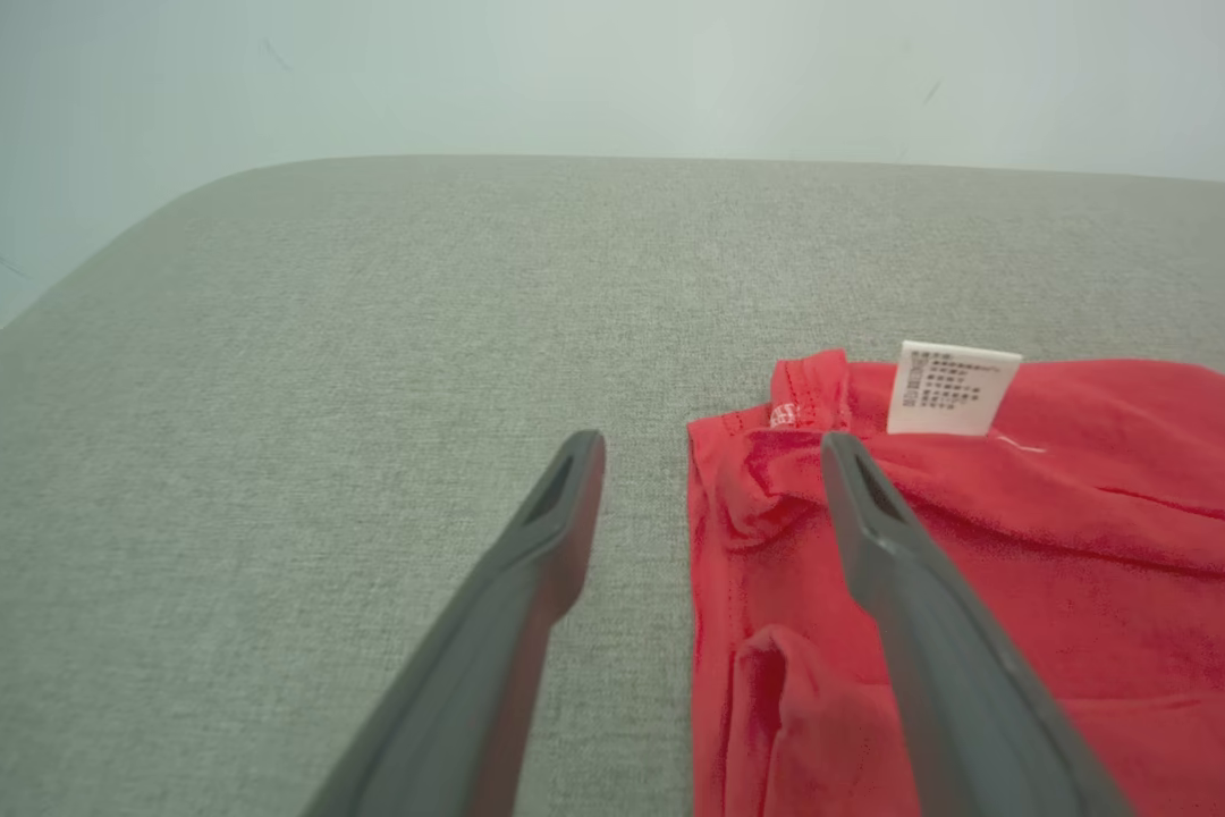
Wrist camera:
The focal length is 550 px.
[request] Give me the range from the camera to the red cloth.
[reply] 14.6 cm from the camera.
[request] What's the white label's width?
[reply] Probably around 2.9 cm.
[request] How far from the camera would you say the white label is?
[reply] I'd say 14.0 cm.
